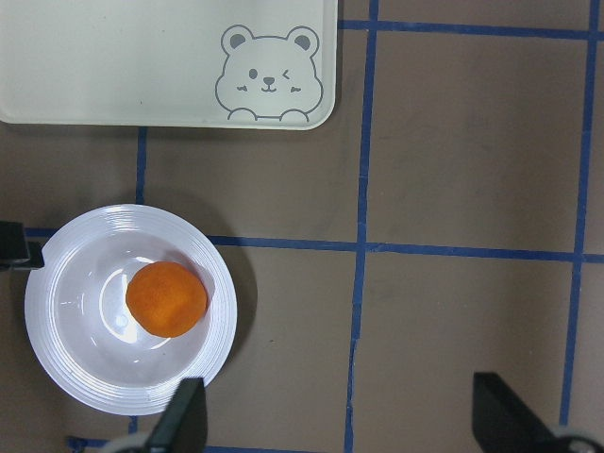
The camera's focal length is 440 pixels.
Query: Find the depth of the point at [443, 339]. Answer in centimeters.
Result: 48.8 centimeters from the camera.
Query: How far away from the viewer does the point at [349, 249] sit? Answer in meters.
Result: 0.485 meters.
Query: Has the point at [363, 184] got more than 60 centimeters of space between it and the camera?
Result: nope
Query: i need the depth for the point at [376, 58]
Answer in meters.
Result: I'd say 0.472 meters.
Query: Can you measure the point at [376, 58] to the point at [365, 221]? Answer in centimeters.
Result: ~17.5 centimeters
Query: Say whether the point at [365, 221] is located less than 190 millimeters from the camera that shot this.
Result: nope
